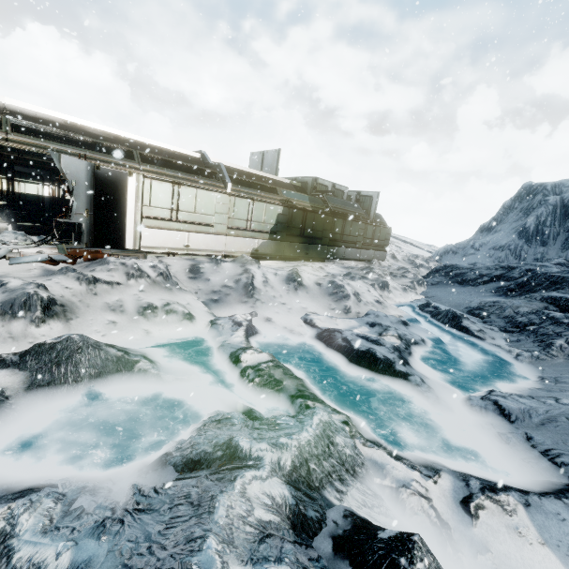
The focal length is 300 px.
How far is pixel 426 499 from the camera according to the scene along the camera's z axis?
3.37 m

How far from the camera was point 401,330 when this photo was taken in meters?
9.28

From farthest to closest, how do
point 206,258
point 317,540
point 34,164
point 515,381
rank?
point 34,164
point 206,258
point 515,381
point 317,540

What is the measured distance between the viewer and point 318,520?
109 inches

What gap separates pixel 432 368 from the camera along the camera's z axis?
24.3 feet

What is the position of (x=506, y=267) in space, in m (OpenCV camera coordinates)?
(14.07, -1.06, 19.30)

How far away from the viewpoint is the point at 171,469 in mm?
3214

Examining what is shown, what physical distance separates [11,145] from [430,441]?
40.9ft

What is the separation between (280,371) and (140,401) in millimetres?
2360

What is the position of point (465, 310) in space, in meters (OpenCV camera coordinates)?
(8.45, 1.23, 14.18)

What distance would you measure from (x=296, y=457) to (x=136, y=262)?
22.7 feet

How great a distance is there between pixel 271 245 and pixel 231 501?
1334 centimetres

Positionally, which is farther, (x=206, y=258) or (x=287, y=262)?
(x=287, y=262)

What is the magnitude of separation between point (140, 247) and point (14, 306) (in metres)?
6.05

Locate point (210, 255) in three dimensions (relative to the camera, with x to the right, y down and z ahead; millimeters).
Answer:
(-3260, -1269, 13102)

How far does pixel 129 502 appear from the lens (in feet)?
9.18

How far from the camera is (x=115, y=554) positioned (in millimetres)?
2263

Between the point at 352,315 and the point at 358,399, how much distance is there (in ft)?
15.9

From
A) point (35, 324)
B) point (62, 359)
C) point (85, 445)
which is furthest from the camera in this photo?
point (35, 324)

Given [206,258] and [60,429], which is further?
[206,258]

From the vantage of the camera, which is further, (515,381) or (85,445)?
(515,381)

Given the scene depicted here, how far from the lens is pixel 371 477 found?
144 inches

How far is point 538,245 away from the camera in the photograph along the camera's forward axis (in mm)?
28627
